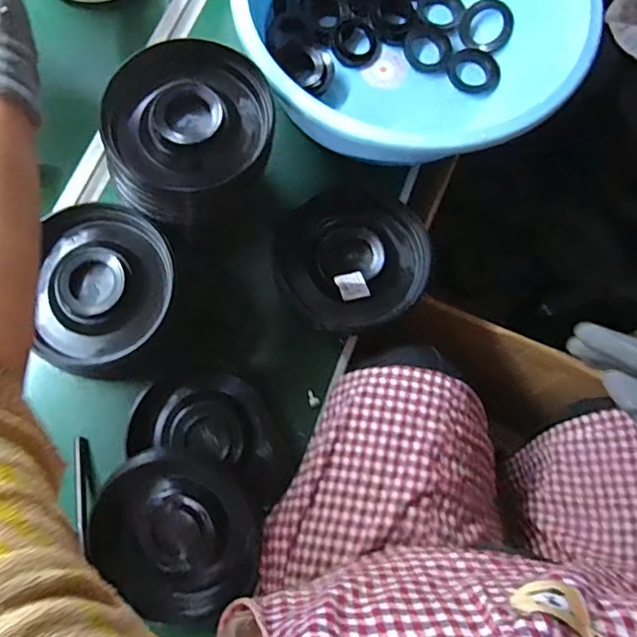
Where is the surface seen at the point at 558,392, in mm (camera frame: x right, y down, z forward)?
(280, 83, 692)

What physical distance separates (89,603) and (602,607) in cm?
26.3

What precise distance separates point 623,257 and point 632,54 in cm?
30.9

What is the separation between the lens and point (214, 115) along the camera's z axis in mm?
444

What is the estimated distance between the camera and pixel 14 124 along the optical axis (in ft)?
0.896

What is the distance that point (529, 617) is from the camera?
0.282m

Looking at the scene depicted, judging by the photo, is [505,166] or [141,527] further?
[505,166]

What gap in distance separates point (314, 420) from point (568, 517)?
0.871 feet

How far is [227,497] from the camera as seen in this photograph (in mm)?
512

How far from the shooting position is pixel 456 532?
494 millimetres

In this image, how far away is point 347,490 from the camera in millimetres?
490

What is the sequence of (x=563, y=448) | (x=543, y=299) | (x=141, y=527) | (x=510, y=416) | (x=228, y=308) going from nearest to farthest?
(x=141, y=527) < (x=228, y=308) < (x=563, y=448) < (x=510, y=416) < (x=543, y=299)

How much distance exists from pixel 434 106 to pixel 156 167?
1.258 ft

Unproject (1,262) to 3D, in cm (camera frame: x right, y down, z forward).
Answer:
(-17.1, -3.0, 25.8)

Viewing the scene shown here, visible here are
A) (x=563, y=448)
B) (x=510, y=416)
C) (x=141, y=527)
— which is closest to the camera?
(x=141, y=527)

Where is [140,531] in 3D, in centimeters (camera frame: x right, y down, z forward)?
(-16.8, 19.5, 49.1)

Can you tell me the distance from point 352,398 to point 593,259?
22.73 inches

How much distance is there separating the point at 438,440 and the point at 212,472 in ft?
0.694

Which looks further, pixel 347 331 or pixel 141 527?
pixel 347 331

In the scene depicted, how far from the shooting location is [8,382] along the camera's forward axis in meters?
0.259

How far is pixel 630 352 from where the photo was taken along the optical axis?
45.1 centimetres

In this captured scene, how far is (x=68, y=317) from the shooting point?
1.518 feet
